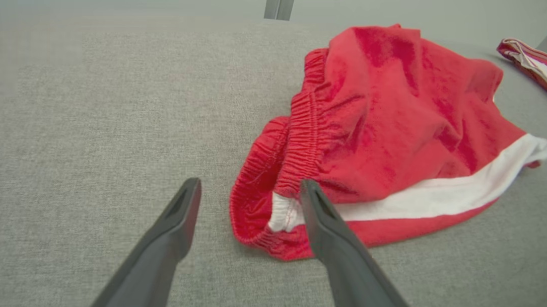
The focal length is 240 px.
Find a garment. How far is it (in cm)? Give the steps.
Position in the image: (396, 132)
Endpoints: (305, 59), (422, 234)
Span in the image = sqrt((422 - 305)**2 + (234 - 59)**2) = 211 px
True span ~ 15.4 cm
Depth = focal length * true span / span in the image = 240 * 15.4 / 211 = 17.5 cm
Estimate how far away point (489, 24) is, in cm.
76.2
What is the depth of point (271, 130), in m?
0.151
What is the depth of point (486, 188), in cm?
19.0
